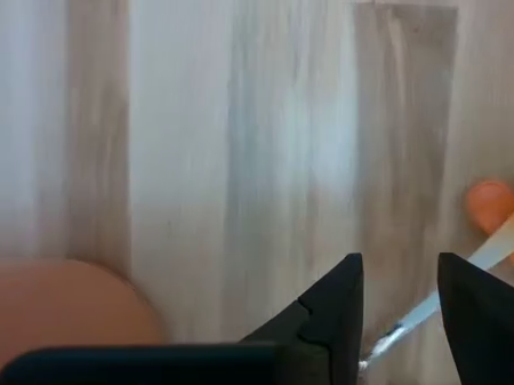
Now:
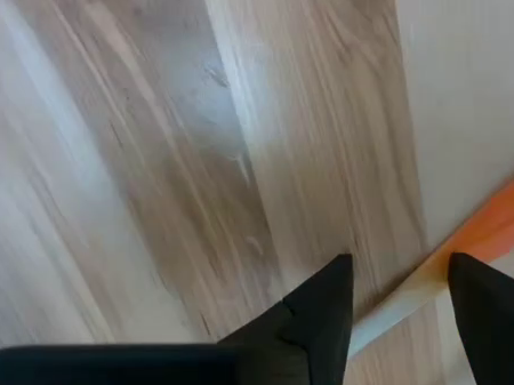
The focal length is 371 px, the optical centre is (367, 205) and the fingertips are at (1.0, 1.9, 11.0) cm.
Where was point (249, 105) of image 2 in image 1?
[460, 97]
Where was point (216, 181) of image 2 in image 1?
[419, 142]
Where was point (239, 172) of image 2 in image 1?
[436, 139]
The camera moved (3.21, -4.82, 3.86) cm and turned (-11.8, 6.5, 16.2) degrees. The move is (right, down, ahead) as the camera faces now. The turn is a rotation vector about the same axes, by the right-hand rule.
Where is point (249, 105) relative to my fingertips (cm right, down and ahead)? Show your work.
Same point in image 1: (460, 97)
Lens distortion: small
With the camera's turn undone = (460, 97) rotated by (11.8, -6.5, -16.2) degrees = (376, -7)
Parallax in x = 376 − 249 = 127 px
Pixels from centre = 376 − 367 = 9 px
Depth = (focal length × move right − pixels from centre × move ahead) / parallax = (371 × 3.21 − 9 × 3.86) / 127 = (1190.91 − 34.74) / 127 = 1156.17 / 127 = 9.1 cm
Right of the camera = (x − centre x) × depth / focal length = (249 − 367) × 9.1 / 371 = -2.9 cm
Down from the camera = (y − centre y) × depth / focal length = (105 − 205) × 9.1 / 371 = -2.5 cm
Offset = (right, down, depth) − fingertips = (-2.9, -2.5, 9.1) − (1.0, 1.9, 11.0) = (-3.9, -4.4, -1.9) cm
Would closing now pinch that exact spot? no
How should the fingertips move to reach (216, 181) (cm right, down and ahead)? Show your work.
Same point in image 1: (419, 142)
Lens distortion: small
With the camera's turn undone = (419, 142) rotated by (11.8, -6.5, -16.2) degrees = (347, 54)
Parallax in x = 347 − 216 = 131 px
Pixels from centre = 347 − 367 = -20 px
Depth = (focal length × move right − pixels from centre × move ahead) / parallax = (371 × 3.21 − (-20) × 3.86) / 131 = (1190.91 − (-77.2)) / 131 = 1268.11 / 131 = 9.7 cm
Right of the camera = (x − centre x) × depth / focal length = (216 − 367) × 9.7 / 371 = -3.9 cm
Down from the camera = (y − centre y) × depth / focal length = (181 − 205) × 9.7 / 371 = -0.6 cm
Offset = (right, down, depth) − fingertips = (-3.9, -0.6, 9.7) − (1.0, 1.9, 11.0) = (-4.9, -2.5, -1.3) cm
Would closing now pinch that exact spot? no
